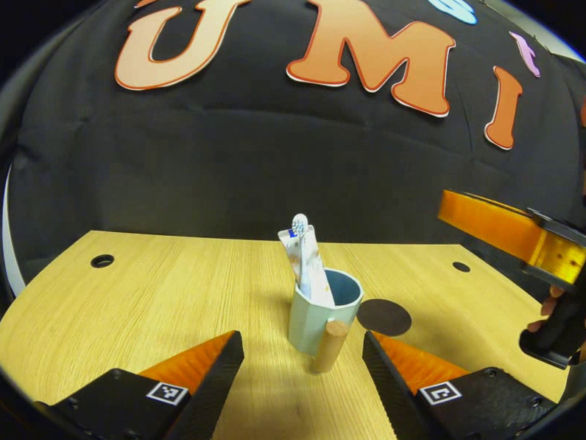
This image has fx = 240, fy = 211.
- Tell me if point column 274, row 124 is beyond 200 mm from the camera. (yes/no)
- yes
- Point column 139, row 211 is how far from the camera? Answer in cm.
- Looks like 49.2 cm.
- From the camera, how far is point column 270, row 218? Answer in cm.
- It's about 54.4 cm away.
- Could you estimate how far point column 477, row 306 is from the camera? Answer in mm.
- Around 361 mm.
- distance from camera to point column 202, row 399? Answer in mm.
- 63 mm from the camera.
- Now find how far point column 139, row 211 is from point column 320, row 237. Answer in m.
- About 0.463 m, straight-line.
